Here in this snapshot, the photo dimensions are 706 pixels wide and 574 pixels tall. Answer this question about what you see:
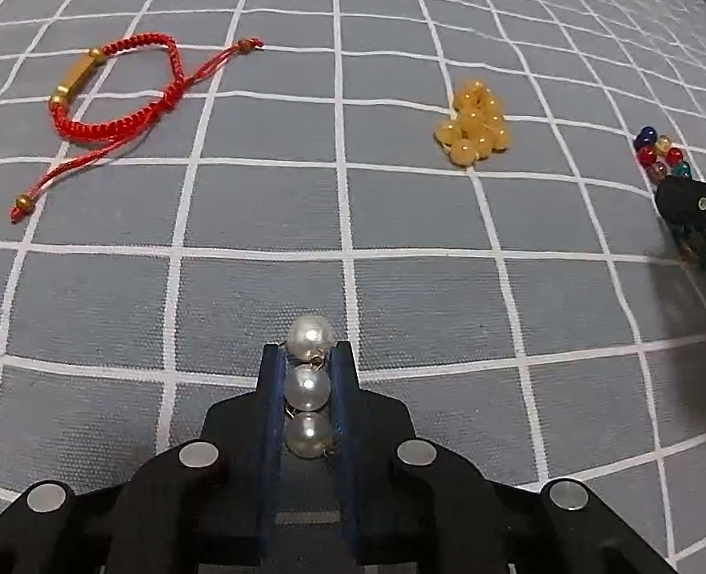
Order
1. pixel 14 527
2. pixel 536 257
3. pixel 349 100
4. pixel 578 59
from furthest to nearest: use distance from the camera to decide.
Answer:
1. pixel 578 59
2. pixel 349 100
3. pixel 536 257
4. pixel 14 527

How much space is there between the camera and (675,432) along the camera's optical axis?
0.454ft

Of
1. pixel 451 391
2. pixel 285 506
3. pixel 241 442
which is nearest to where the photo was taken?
pixel 241 442

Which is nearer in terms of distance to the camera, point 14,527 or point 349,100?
point 14,527

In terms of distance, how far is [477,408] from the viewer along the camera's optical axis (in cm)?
13.1

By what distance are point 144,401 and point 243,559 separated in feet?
0.21

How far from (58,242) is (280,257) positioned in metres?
0.07

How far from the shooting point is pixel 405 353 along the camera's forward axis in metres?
0.13

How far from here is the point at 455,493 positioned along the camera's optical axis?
0.221 feet

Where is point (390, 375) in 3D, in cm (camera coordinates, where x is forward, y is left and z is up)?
(13.0, -1.0, -2.4)

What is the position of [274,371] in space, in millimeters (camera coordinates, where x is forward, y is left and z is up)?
(106, 17, -19)

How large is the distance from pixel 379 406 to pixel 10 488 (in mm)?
96

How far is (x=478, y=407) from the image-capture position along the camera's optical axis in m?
0.13

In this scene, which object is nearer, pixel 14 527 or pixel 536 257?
pixel 14 527

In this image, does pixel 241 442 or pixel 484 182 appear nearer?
pixel 241 442

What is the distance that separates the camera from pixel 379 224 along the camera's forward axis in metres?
0.16

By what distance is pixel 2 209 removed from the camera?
13.2 cm

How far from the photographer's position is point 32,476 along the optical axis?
0.10 meters

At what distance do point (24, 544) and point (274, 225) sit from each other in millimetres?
115

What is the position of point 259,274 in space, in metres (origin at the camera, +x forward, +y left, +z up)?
(0.138, 0.026, 0.003)

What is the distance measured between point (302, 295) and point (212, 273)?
27 mm

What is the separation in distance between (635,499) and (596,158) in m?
0.14

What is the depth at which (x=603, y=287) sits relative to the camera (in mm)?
161
